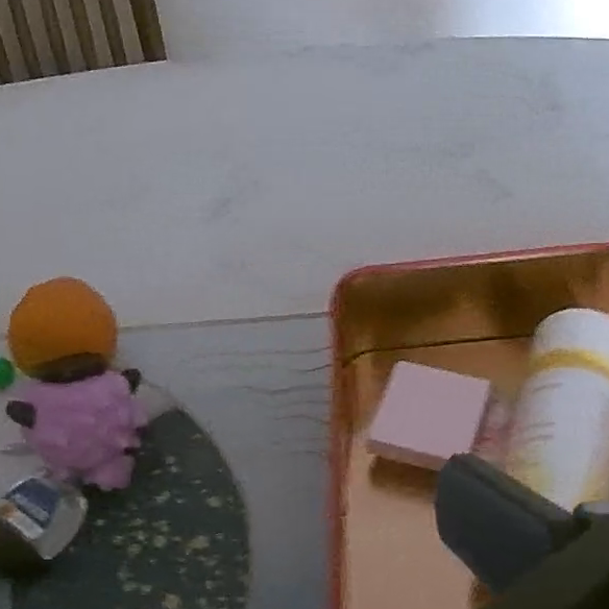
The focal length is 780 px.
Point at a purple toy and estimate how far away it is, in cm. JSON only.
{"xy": [87, 425], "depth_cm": 31.6}
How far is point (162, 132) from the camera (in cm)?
54.2
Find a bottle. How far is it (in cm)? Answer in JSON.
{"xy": [573, 403], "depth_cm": 25.2}
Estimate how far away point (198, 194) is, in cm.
48.1
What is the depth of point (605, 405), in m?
0.250
